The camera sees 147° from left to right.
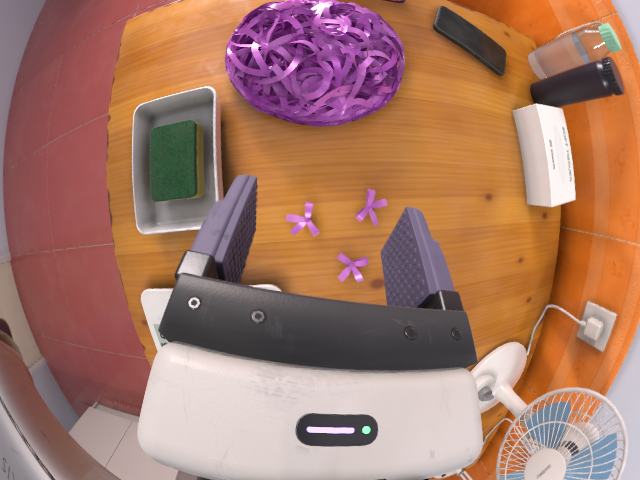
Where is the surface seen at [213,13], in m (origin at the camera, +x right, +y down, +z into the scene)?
(-0.162, -0.344, 0.240)

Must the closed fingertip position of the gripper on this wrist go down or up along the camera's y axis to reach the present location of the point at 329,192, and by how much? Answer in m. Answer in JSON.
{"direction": "up", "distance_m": 0.048}

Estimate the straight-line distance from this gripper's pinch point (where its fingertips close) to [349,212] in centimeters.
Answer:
18.6

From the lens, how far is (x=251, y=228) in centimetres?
12.3

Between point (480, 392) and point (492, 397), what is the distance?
30mm

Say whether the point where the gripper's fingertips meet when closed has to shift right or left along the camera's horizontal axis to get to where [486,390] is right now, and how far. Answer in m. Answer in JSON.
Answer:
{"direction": "right", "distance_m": 0.323}

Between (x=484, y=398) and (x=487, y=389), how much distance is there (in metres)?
0.021

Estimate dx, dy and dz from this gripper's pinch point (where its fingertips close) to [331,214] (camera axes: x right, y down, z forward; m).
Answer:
(0.011, -0.020, 0.180)

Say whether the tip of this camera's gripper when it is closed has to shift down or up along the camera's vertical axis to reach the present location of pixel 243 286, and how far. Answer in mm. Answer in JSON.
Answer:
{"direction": "down", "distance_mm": 24}

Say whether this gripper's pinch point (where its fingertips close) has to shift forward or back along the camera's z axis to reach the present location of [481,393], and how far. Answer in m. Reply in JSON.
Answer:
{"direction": "forward", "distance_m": 0.220}

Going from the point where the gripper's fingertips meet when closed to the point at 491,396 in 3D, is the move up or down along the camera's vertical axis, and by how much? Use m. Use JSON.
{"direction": "down", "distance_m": 0.321}

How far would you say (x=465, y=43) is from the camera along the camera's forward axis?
10.51 inches

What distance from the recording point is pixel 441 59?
0.281m

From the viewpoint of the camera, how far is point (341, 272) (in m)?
0.326

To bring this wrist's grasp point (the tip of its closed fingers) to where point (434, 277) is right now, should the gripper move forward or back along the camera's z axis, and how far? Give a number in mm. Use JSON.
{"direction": "back", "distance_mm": 40}

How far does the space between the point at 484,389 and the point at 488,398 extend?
0.022 metres

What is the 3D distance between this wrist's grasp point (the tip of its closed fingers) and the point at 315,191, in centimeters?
18.1

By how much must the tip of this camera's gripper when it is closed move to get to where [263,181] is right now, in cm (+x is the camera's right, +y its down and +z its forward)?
(-7.3, -6.1, 16.6)

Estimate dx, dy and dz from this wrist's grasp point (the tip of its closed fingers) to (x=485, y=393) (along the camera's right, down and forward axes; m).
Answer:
(0.320, 0.311, 0.213)

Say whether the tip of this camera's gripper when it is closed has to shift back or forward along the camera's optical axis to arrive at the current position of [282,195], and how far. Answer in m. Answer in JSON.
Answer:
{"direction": "forward", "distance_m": 0.171}
